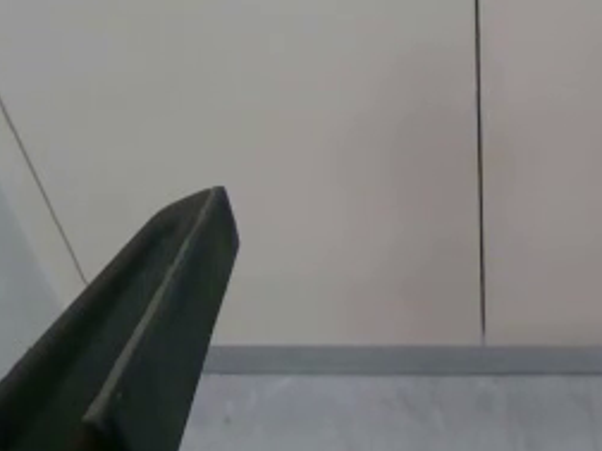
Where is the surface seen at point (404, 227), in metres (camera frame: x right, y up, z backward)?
(0.102, -0.002, -0.748)

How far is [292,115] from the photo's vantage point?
0.69m

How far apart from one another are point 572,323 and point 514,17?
363mm

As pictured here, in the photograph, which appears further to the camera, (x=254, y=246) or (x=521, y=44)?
(x=254, y=246)

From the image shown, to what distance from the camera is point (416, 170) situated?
70.2 centimetres

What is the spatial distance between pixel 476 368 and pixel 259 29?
516 millimetres

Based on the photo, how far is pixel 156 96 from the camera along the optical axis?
0.70 m

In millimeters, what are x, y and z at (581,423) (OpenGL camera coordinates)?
(332, -236, -876)

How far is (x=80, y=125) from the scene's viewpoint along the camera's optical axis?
73.8 centimetres

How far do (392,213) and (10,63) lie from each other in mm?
345

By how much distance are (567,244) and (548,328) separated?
127 millimetres

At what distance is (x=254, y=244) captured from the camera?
2.615 feet

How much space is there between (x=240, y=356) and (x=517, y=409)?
345mm

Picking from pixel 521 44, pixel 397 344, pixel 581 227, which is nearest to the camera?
pixel 521 44

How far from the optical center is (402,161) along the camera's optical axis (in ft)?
2.29

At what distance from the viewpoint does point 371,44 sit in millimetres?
628

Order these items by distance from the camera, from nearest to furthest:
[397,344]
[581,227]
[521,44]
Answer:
1. [521,44]
2. [581,227]
3. [397,344]

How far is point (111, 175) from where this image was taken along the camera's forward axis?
77.0 cm

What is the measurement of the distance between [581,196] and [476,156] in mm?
107

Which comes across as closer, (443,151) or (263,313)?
(443,151)

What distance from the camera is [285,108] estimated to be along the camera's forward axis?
0.68 m

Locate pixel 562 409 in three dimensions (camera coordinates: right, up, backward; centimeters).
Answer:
(31.3, -22.2, -89.1)

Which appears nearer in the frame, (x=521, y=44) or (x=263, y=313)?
(x=521, y=44)
